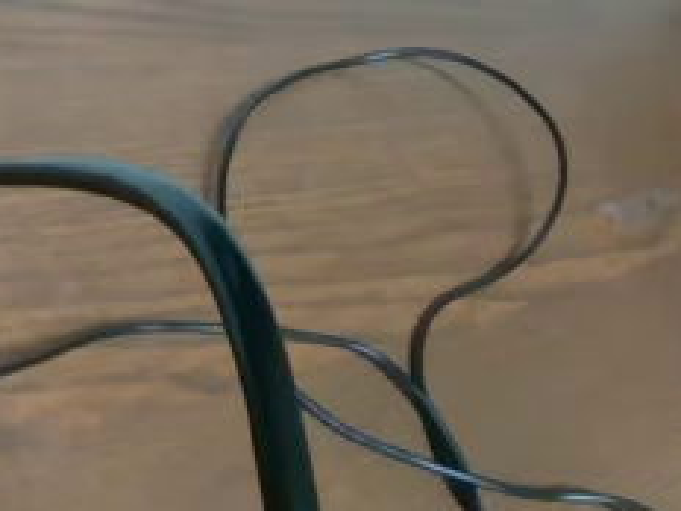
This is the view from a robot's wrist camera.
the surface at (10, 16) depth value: 18in
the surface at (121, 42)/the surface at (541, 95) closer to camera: The surface at (121, 42)
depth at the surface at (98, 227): 16in
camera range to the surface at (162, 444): 14in
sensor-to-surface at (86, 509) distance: 13in
